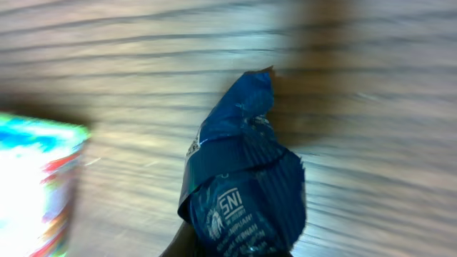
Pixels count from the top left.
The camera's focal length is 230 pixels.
(1) To guide a person at the camera from the blue Oreo pack to the packet seen at column 40, row 142, do I say go right or left?
Solution: left
(2) Does nudging the packet seen at column 40, row 142 toward the right edge of the picture mean closing in on the blue Oreo pack sideways?
Solution: yes
(3) Of the packet seen at column 40, row 142 and the blue Oreo pack, is the blue Oreo pack the one that isn't nearer the camera?
Solution: no
(4) Should the photographer's focus distance for the blue Oreo pack be set farther or nearer compared with that for the packet seen at column 40, row 142?
Solution: nearer
